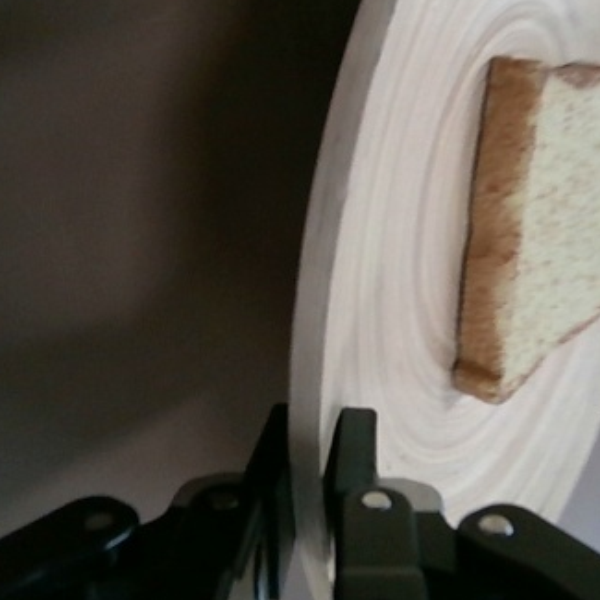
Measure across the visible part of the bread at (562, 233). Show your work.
Actual size ≈ 10.3 cm
Endpoints: (548, 355), (584, 63)
Size in pixels = √((584 − 548)² + (355 − 63)²) = 294 px
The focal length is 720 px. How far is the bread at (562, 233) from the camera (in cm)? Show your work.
Depth = focal length × actual size / size in pixels = 720 × 10.3 / 294 = 25.2 cm
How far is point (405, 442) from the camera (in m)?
0.213
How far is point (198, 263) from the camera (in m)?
0.180
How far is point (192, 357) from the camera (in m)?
0.184
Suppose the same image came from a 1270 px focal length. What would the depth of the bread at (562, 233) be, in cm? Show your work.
Depth = focal length × actual size / size in pixels = 1270 × 10.3 / 294 = 44.5 cm
